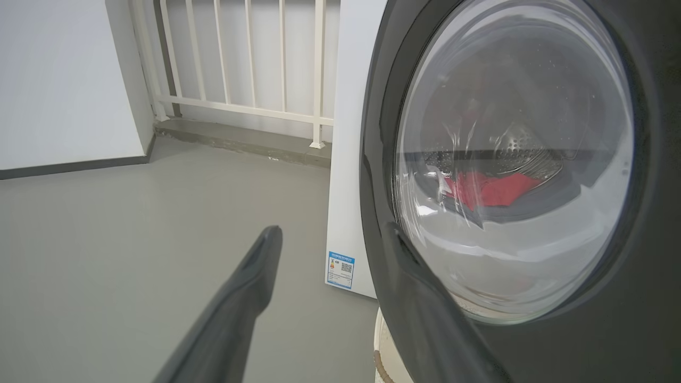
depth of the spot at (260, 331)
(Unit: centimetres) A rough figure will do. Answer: 55 cm.
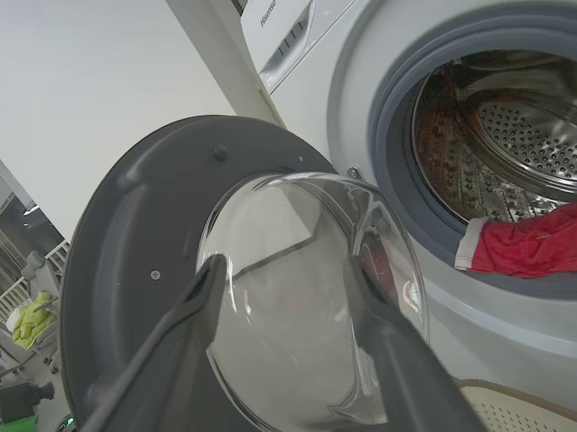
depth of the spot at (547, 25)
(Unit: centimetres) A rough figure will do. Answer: 21 cm.
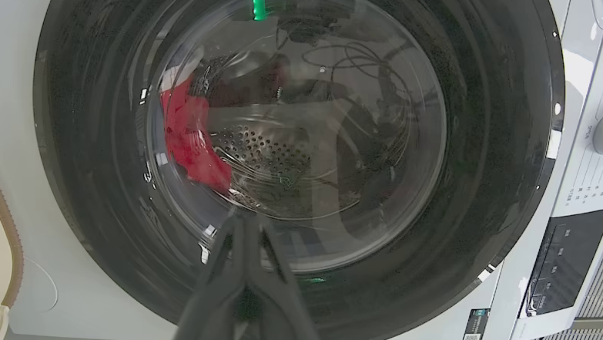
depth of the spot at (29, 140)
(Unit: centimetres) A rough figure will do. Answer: 36 cm.
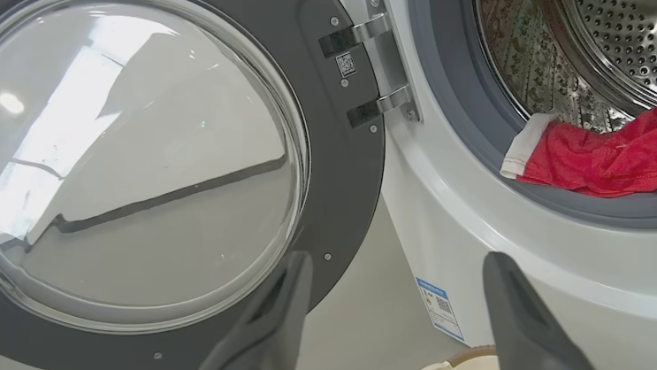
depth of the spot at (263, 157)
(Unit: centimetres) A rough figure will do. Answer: 41 cm.
